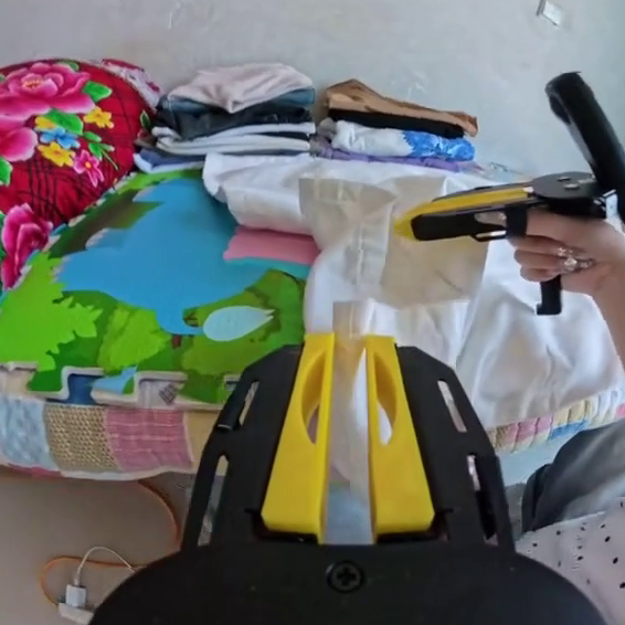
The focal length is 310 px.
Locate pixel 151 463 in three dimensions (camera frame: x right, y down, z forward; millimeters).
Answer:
(-175, 155, 285)

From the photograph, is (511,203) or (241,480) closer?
(241,480)

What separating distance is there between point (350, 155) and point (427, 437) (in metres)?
0.894

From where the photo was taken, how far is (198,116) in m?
0.665

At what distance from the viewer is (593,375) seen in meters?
0.303

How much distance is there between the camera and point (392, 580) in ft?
0.134

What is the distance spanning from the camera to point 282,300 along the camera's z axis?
0.371m

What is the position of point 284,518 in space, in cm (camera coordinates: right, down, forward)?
(-0.7, 4.5, 5.9)

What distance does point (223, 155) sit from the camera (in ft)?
2.324

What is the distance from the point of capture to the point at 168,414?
0.280 metres

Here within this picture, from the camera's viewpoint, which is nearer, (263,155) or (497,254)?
(497,254)

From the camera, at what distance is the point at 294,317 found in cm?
35.2

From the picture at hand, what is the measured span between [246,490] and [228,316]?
295 mm

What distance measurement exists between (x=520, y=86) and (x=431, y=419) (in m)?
1.629

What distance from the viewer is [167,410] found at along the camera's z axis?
11.07 inches

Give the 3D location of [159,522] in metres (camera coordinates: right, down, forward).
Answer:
(-0.458, 0.584, 0.712)

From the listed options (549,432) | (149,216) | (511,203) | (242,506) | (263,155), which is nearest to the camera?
(242,506)

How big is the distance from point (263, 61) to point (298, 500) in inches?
50.78

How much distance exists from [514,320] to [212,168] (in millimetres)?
684

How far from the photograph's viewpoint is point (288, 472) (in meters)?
0.069

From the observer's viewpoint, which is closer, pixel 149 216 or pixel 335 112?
pixel 149 216

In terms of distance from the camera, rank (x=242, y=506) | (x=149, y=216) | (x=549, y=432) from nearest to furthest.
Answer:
(x=242, y=506)
(x=549, y=432)
(x=149, y=216)

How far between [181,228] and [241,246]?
0.423ft
